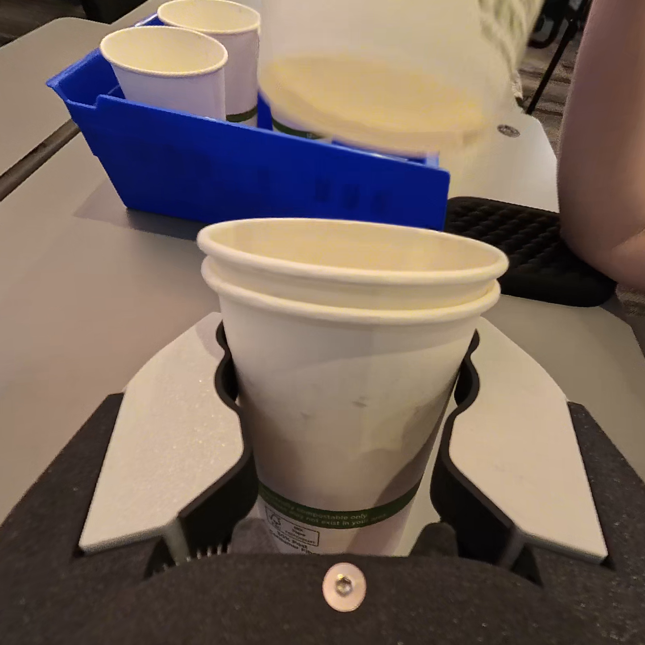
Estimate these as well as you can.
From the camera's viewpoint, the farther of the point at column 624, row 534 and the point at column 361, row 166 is the point at column 361, row 166.
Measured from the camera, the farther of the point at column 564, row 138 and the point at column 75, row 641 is the point at column 564, row 138.
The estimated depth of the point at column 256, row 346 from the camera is 0.087 metres.
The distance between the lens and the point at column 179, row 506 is 0.064 metres.
